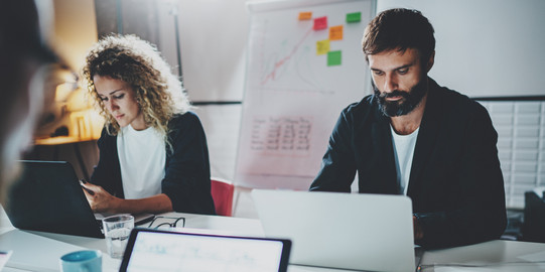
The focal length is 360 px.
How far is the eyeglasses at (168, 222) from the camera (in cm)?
121.9
